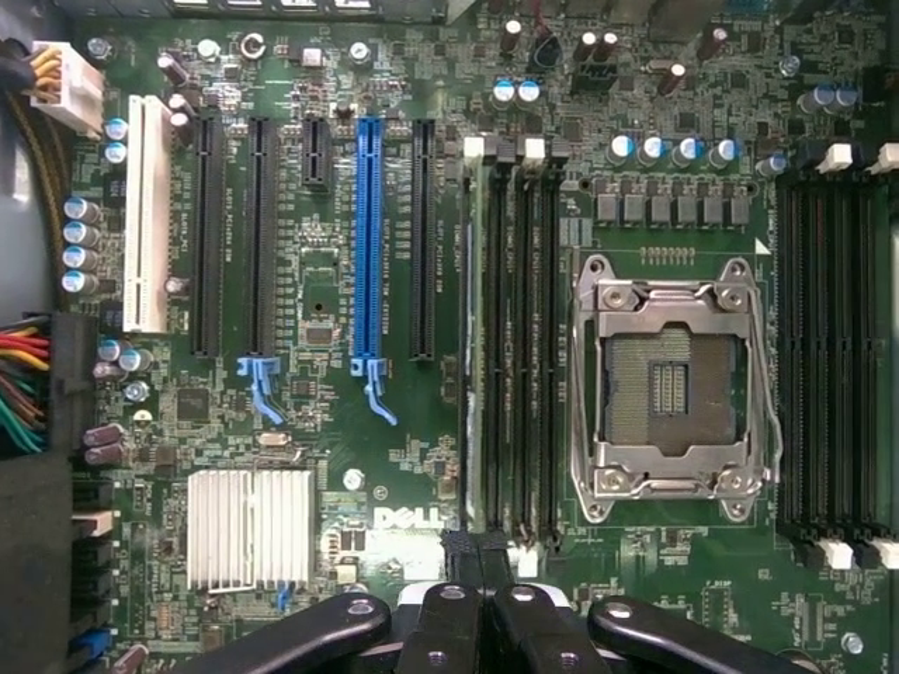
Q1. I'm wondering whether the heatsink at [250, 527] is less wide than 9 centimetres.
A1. Yes.

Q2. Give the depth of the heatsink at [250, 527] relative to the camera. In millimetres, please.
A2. About 202 millimetres.

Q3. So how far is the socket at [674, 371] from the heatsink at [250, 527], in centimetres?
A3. About 17.1 centimetres.

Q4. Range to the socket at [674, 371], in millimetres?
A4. About 215 millimetres.

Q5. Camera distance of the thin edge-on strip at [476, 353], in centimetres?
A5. About 21.3 centimetres.

